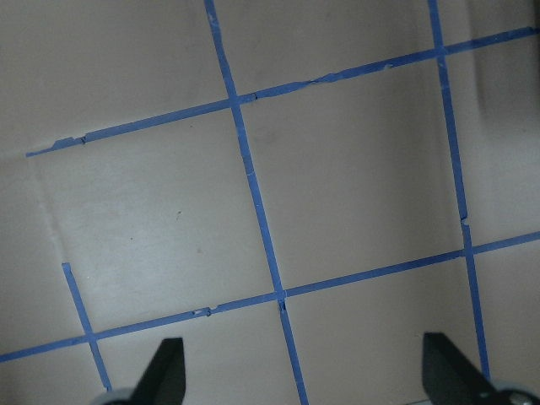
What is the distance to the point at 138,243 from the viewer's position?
1.559 feet

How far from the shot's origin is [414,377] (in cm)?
51.2

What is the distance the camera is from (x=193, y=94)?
17.52 inches

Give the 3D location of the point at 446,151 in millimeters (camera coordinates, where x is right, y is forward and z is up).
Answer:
(205, 459, 60)

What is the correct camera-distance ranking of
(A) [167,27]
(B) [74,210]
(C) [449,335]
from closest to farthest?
(A) [167,27] → (B) [74,210] → (C) [449,335]

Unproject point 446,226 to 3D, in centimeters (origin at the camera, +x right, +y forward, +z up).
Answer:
(21.2, 47.5, -2.9)

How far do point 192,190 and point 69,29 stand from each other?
0.22 meters

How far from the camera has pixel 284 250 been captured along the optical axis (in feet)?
1.57

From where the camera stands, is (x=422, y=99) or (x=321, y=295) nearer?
(x=422, y=99)

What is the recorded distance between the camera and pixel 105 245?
18.70 inches

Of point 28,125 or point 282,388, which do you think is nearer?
point 28,125

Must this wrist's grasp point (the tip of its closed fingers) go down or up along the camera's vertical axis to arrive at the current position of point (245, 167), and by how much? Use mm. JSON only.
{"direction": "up", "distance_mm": 99}

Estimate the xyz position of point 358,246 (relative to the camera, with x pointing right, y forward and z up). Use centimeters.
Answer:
(10.5, 47.9, -5.4)

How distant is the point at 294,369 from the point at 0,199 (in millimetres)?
417

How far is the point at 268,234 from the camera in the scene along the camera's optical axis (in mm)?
476

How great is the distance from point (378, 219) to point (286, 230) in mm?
112

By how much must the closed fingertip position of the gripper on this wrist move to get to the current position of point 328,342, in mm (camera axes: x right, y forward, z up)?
(61, 342, -121)

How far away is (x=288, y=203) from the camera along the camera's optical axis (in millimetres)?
469

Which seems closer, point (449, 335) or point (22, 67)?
point (22, 67)

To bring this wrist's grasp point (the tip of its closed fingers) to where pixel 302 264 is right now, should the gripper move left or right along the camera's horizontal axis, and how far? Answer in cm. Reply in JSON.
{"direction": "right", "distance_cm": 2.6}

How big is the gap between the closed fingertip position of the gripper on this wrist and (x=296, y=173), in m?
0.32

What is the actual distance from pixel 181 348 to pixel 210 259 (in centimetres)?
34.1

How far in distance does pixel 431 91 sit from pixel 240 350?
1.279 ft

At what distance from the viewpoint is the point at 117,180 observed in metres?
0.46

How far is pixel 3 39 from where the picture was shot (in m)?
0.43

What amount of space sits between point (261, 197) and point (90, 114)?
0.710 feet

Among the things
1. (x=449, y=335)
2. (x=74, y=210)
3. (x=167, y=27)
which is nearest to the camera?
(x=167, y=27)
